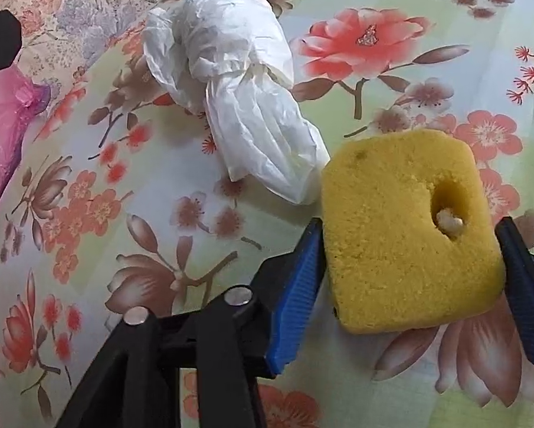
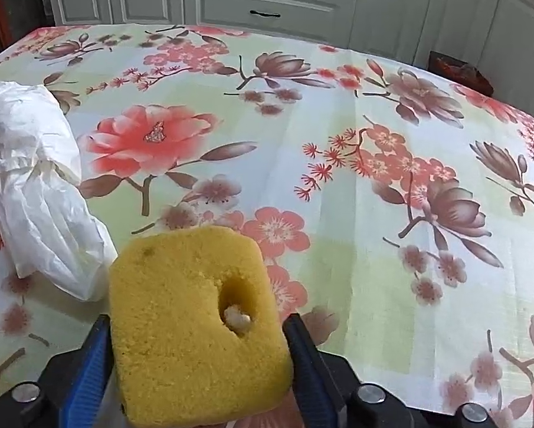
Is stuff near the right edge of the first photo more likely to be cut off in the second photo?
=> no
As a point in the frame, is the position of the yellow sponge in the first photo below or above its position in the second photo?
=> above
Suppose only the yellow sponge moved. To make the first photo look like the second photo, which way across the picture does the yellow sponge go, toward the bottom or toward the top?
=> toward the bottom
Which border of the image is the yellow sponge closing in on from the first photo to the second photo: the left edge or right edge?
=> left edge
